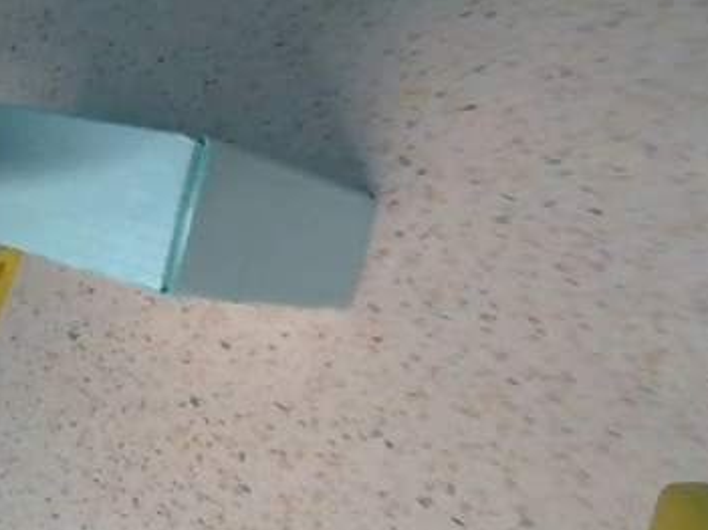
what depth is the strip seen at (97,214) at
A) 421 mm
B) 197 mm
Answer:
B) 197 mm
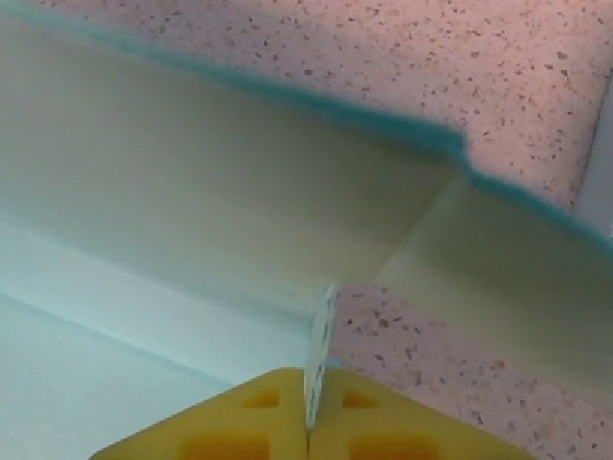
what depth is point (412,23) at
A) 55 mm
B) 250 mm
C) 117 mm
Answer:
B) 250 mm
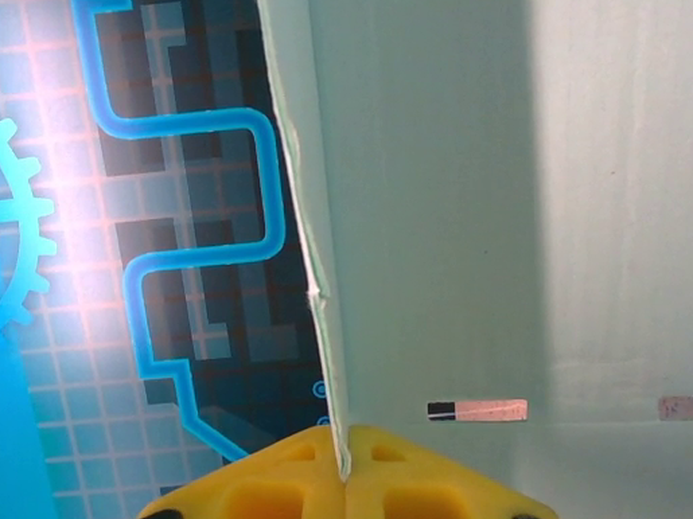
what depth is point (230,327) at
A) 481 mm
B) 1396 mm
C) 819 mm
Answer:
A) 481 mm
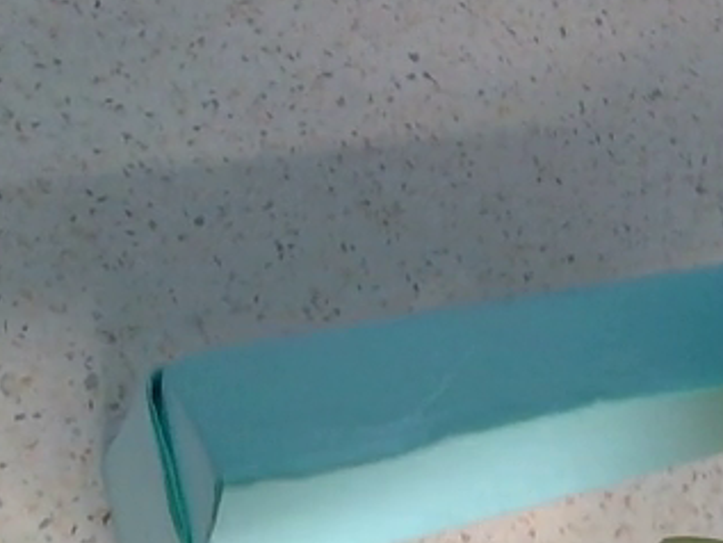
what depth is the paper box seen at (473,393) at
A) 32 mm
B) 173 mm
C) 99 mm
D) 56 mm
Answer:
B) 173 mm
